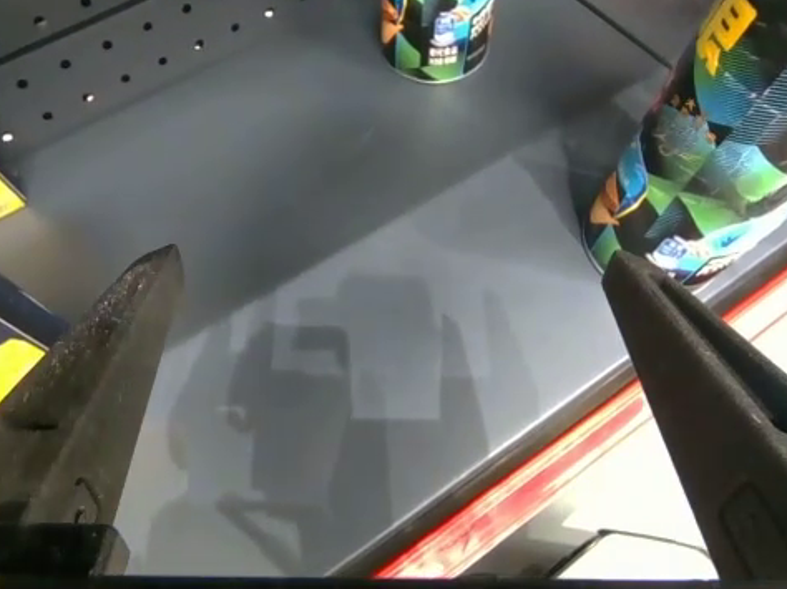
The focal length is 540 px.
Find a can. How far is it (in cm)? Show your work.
Pixel: (437, 27)
Edge pixels: (382, 37), (490, 37)
Size in pixels = 490 - 382 = 108 px
Real size ≈ 6.1 cm
Depth = focal length · real size / size in pixels = 540 · 6.1 / 108 = 30.5 cm
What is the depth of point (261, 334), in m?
0.254
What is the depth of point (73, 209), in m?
0.289
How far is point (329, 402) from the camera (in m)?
0.239
